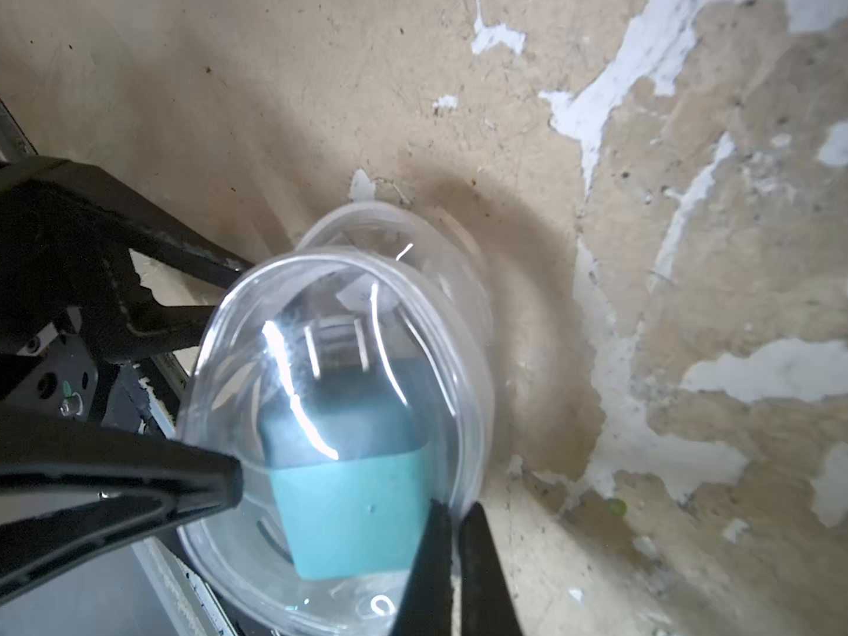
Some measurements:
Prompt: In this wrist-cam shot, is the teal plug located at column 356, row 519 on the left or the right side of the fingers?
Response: Left

